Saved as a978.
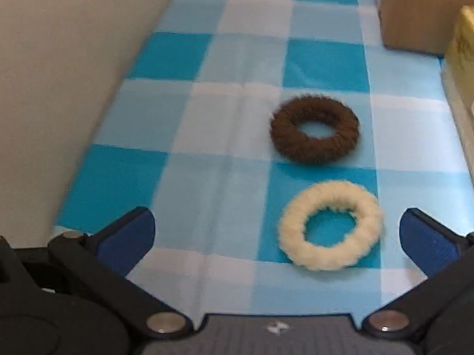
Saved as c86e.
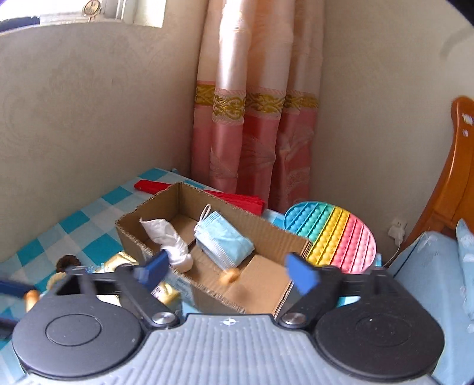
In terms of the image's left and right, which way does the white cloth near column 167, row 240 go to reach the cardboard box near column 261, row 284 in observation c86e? right
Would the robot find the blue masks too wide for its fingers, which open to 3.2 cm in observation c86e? yes
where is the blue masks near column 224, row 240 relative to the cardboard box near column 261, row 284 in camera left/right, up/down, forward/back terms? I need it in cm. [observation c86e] left: 5.1 cm, up: 5.9 cm and forward: 2.3 cm
